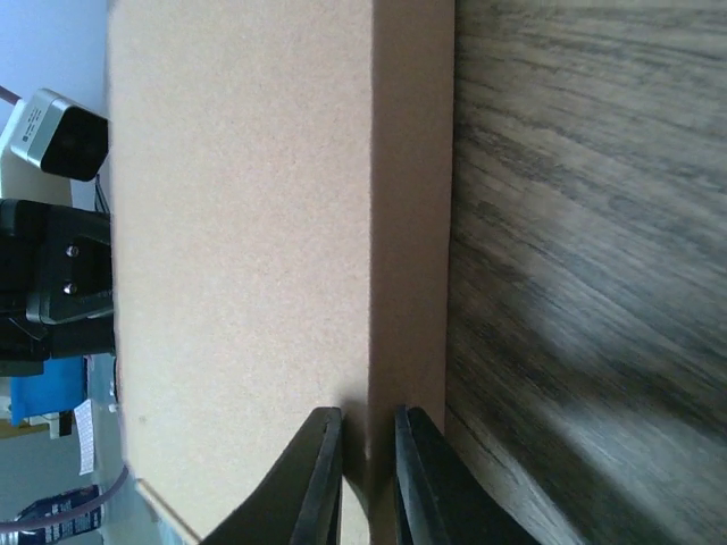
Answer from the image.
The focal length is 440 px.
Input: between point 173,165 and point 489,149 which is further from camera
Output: point 173,165
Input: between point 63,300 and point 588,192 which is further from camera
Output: point 63,300
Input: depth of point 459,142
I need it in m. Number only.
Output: 0.106
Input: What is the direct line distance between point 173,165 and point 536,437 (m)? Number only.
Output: 0.155
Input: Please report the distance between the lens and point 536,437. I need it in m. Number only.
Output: 0.092
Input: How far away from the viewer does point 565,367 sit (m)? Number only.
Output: 0.087
